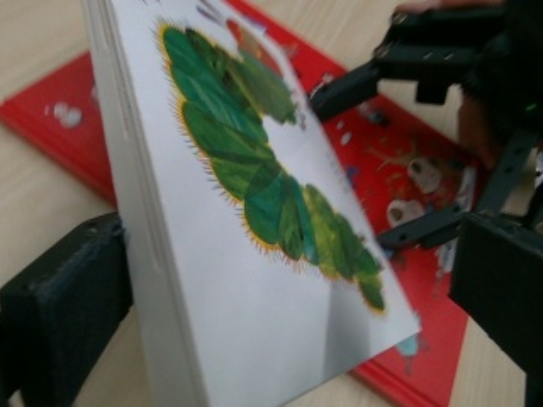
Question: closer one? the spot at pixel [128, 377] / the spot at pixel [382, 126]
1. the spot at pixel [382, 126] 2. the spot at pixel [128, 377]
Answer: 2.

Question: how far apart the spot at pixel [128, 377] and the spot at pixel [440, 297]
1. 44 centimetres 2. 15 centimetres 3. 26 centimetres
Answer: 2.

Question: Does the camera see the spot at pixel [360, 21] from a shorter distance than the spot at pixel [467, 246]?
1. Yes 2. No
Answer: 2.

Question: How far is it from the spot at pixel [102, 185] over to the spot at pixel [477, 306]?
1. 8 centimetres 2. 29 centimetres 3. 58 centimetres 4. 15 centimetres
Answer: 4.

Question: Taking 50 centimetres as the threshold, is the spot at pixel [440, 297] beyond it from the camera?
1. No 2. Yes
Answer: 1.

